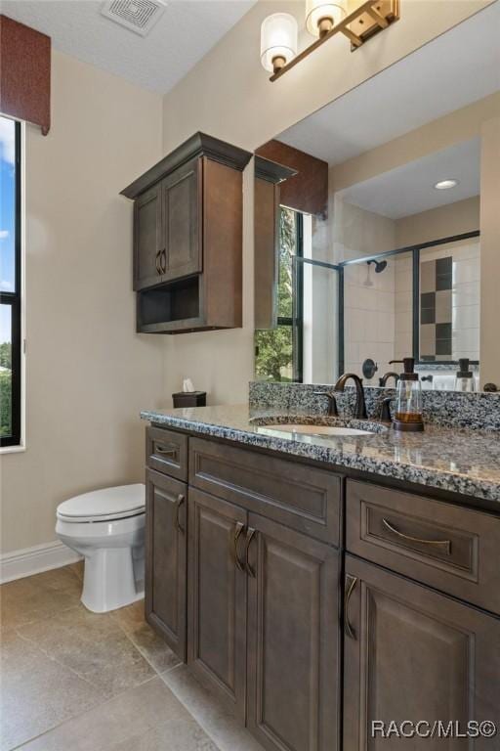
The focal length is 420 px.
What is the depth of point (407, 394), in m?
1.177
